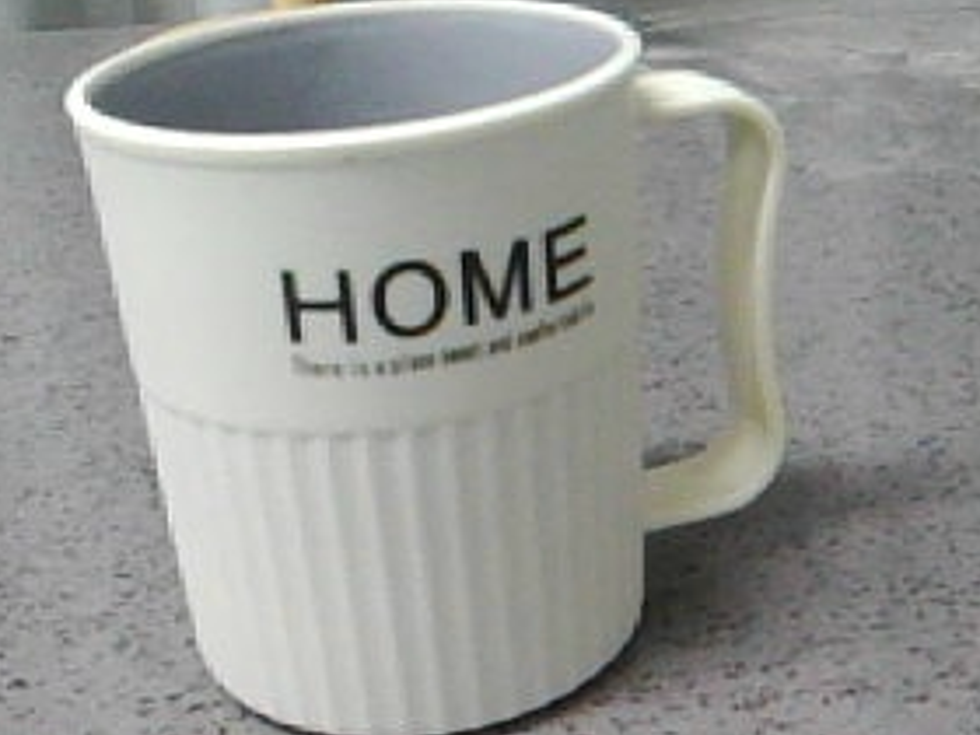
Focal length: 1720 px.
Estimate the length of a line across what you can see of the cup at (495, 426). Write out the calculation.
True span ~ 11.8 cm
Edge pixels: (391, 0), (562, 697)
Span in pixels = sqrt((562 - 391)**2 + (697 - 0)**2) = 718 px
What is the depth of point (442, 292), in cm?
23.1
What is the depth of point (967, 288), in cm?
41.6
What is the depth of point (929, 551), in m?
0.31
